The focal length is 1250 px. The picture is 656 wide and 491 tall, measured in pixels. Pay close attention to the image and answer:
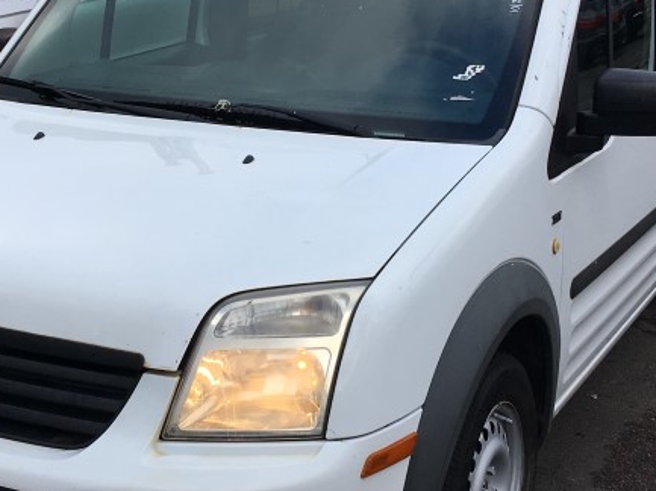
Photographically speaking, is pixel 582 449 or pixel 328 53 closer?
pixel 328 53

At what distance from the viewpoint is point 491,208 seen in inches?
116

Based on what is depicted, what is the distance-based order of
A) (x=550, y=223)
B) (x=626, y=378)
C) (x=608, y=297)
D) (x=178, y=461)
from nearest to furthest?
(x=178, y=461) < (x=550, y=223) < (x=608, y=297) < (x=626, y=378)

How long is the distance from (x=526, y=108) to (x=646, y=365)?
2224mm

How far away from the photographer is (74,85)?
3593mm

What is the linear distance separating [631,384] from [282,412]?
2.71 meters

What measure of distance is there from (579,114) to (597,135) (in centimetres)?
9

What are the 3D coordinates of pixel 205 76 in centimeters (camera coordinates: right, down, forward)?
(-35, -48, 350)

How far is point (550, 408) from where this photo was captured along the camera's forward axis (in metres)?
3.48

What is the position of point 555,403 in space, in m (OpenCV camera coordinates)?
(0.62, 0.43, 3.50)

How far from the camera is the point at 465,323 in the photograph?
2.81 metres

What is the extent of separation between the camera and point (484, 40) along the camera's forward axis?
334 cm

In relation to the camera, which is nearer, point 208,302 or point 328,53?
point 208,302

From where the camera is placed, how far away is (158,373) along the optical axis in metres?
2.51

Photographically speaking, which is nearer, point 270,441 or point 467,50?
point 270,441

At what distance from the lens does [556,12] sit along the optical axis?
336 cm

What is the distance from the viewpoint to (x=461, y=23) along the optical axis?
3387mm

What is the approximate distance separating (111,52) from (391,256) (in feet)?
4.85

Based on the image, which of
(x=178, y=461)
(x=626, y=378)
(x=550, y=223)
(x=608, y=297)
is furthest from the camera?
(x=626, y=378)

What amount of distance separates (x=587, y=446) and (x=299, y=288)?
7.01 feet

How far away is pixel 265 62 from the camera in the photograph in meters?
3.46

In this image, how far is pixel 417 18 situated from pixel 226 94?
56cm

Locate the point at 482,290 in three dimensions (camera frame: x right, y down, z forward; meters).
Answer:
(0.35, 0.10, 2.89)
